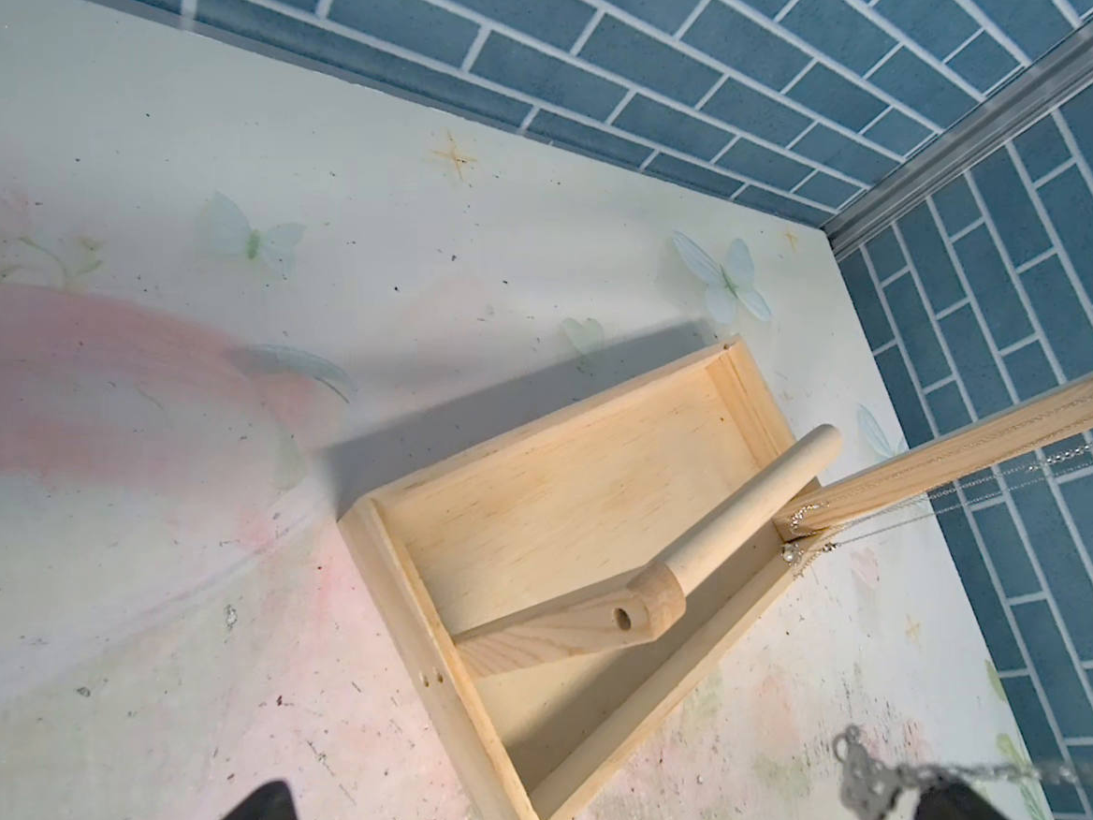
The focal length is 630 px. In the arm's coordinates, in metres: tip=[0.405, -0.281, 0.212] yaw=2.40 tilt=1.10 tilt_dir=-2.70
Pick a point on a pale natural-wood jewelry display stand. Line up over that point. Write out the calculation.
Pale natural-wood jewelry display stand: at (574, 562)
Spot straight below the gripper: (287, 797)
Offset right in the picture ~ 0.121 m
Offset up in the picture ~ 0.106 m
Picture right, in the arm's axes = (cos(yaw), sin(yaw)) = (cos(2.40), sin(2.40)) = (-0.737, 0.675)
Picture up, in the arm's axes = (-sin(yaw), cos(yaw)) = (-0.675, -0.737)
Move = offset right * picture right + offset up * picture up = 0.121 * (-0.737, 0.675) + 0.106 * (-0.675, -0.737) = (-0.161, 0.004) m
Target = tip + move = (0.405, -0.281) + (-0.161, 0.004) = (0.244, -0.277) m
Length of the move = sqrt((-0.161)**2 + 0.004**2) = 0.161 m
Already lined up (within 0.02 m)? 0.161 >= 0.02, so no
